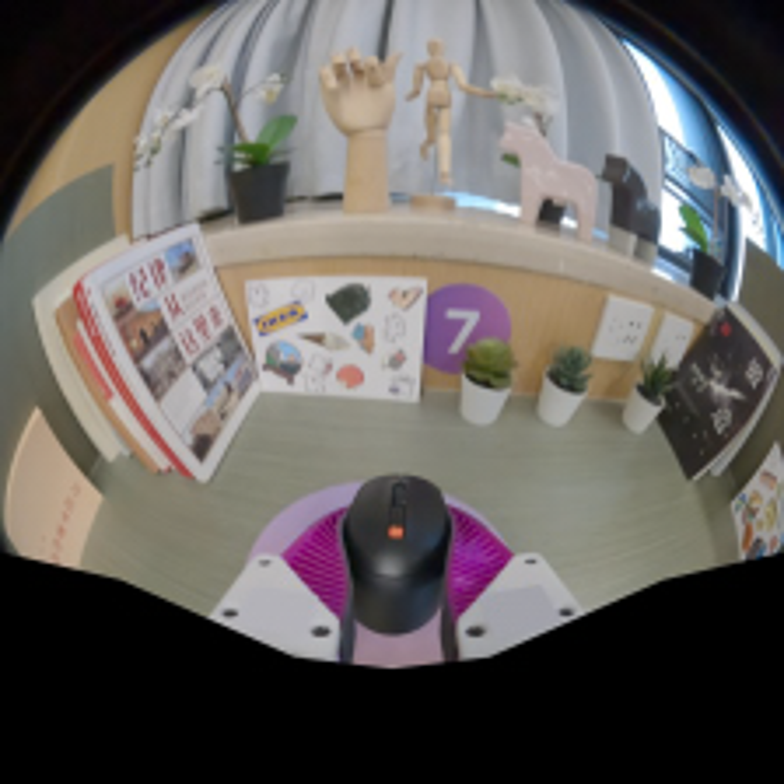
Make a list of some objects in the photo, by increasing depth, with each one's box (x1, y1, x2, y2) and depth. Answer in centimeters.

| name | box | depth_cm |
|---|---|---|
| magazine | [74, 224, 259, 483] | 21.8 |
| purple round mat | [248, 483, 514, 668] | 23.6 |
| pink horse figurine | [500, 122, 598, 242] | 28.3 |
| white wall socket | [592, 294, 654, 360] | 30.3 |
| small potted succulent | [462, 340, 518, 427] | 31.5 |
| small potted succulent | [536, 346, 592, 427] | 32.2 |
| purple round sign | [424, 284, 511, 374] | 33.4 |
| magazine | [245, 276, 427, 402] | 34.7 |

